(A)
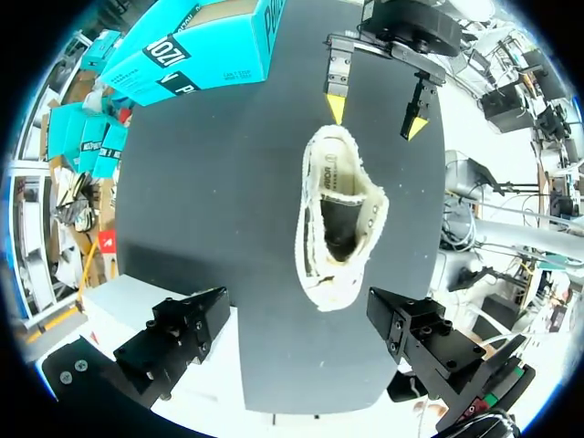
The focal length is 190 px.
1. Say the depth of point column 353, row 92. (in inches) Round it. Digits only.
11
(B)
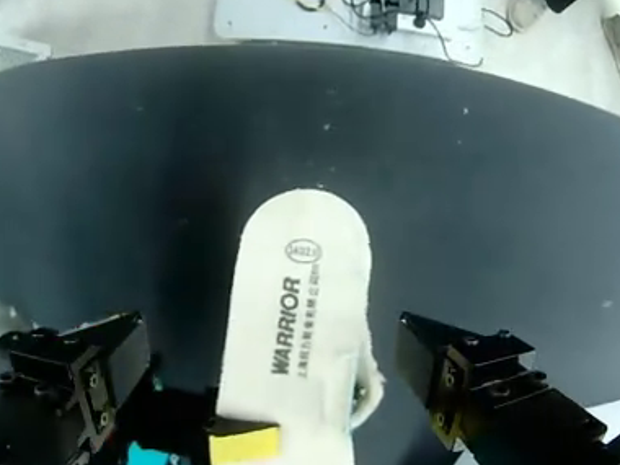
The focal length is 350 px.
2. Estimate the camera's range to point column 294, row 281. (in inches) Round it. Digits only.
7
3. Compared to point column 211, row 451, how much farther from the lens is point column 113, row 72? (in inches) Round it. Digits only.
5
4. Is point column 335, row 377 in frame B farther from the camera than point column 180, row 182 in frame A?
no
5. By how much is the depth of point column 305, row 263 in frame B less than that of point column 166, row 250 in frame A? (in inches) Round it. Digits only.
5
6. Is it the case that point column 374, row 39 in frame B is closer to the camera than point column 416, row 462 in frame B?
no
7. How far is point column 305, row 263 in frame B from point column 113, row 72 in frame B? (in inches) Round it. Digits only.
11
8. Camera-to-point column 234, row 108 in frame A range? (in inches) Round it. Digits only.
11
